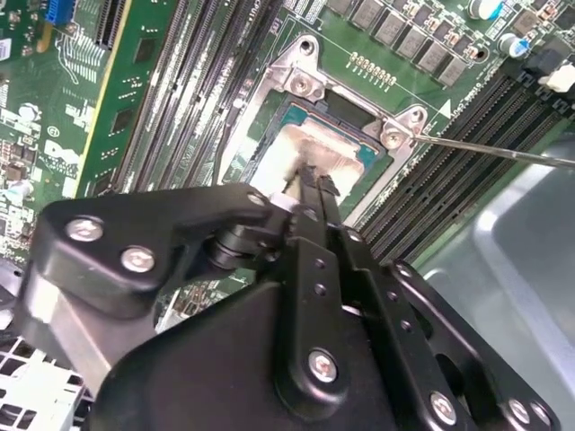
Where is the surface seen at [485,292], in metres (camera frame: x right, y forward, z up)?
(0.093, 0.164, -0.036)

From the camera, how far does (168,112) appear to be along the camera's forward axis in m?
0.153

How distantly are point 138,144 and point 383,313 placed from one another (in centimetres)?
13.0

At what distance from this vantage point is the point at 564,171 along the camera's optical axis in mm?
157

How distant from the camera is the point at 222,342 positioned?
6.5cm

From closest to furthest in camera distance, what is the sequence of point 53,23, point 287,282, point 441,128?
point 287,282 < point 53,23 < point 441,128

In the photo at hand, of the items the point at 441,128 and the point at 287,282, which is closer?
the point at 287,282

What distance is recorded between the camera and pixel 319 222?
12.5 centimetres

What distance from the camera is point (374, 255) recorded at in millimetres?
200

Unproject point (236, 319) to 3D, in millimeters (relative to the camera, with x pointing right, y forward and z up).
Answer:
(-10, 72, -21)

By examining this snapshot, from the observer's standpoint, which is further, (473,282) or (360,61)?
(473,282)

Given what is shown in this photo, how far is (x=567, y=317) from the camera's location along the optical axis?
0.426ft

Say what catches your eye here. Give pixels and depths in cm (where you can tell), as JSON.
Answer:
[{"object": "thin wire locking lever", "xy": [494, 152]}, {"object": "cpu", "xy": [309, 145], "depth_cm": 15.6}]

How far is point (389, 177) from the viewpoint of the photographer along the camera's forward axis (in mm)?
170

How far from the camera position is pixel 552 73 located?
12.9 cm

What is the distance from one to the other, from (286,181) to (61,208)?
107 mm

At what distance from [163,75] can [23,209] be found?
0.113 metres

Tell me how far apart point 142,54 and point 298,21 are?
0.192 ft
